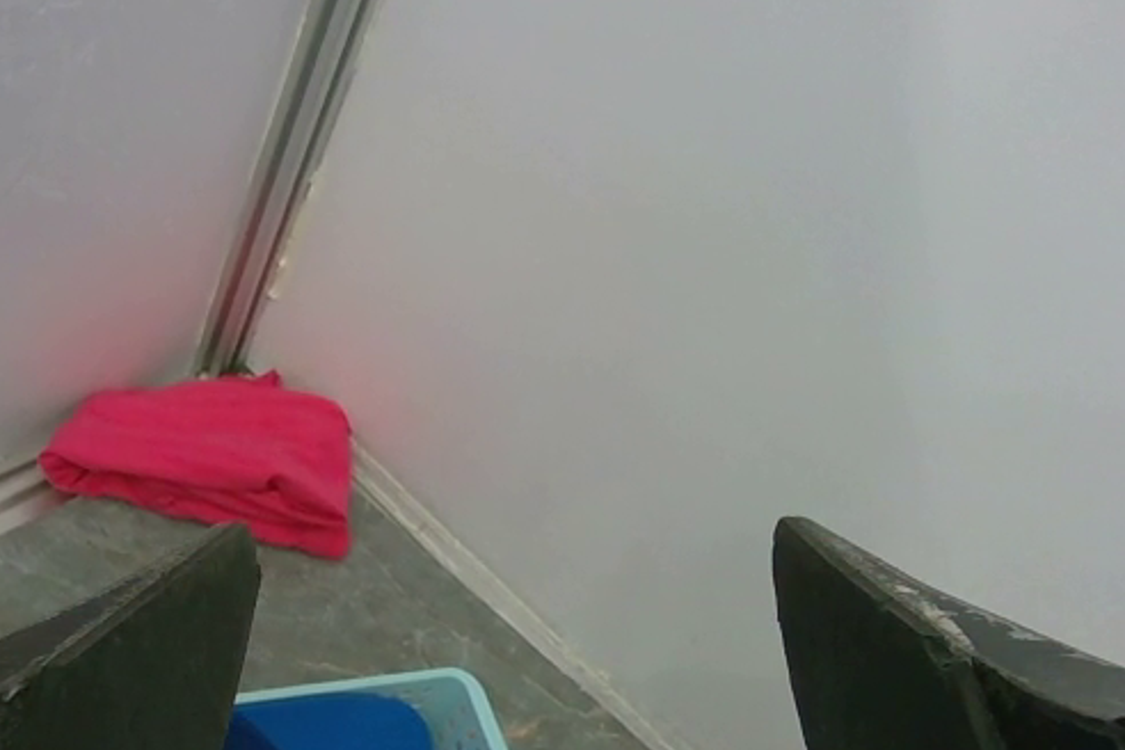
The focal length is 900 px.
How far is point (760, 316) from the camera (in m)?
0.543
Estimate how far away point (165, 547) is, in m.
0.612
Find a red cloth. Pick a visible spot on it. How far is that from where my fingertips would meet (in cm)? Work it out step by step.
Where the fingertips would meet: pixel (511, 541), depth ≈ 14.9 cm
Red cloth: pixel (250, 451), depth ≈ 63.6 cm
Forward = object depth − fingertip depth = 63.6 − 14.9 = 48.7 cm
Right of the fingertips ≈ -19.4 cm
Down from the fingertips ≈ -0.1 cm
Distance = √(forward² + right² + down²) = √(48.7² + (-19.4)² + (-0.1)²) = 52.4 cm
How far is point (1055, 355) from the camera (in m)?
0.467
